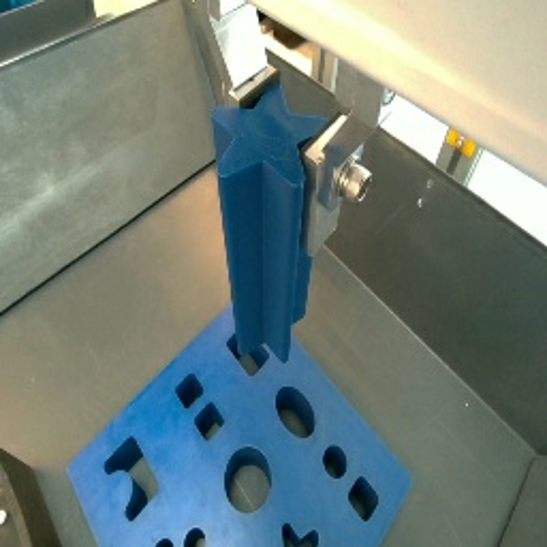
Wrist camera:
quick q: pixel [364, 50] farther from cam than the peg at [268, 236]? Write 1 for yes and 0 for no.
0
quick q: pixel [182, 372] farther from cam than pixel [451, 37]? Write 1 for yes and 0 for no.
1
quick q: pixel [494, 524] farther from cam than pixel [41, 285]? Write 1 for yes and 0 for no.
0
